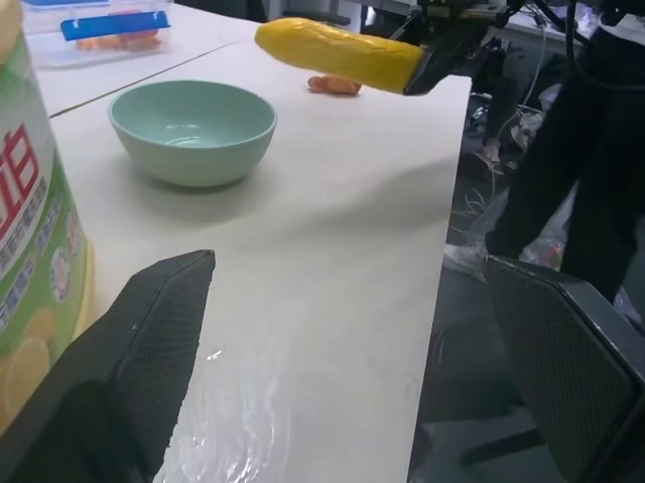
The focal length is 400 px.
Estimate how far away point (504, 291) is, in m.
0.09
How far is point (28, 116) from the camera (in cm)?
13.3
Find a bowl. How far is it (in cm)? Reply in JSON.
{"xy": [194, 133], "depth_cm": 36.3}
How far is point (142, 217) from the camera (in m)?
0.28
